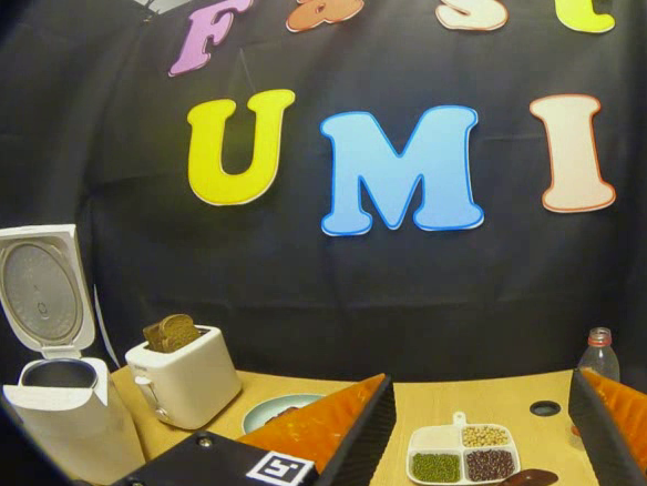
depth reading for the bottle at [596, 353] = 31.3cm
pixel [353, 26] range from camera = 77.4cm
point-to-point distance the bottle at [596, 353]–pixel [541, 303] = 34.2cm
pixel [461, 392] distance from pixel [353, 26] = 99.4cm
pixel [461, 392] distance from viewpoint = 59.8cm
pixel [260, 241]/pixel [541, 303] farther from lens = pixel [260, 241]
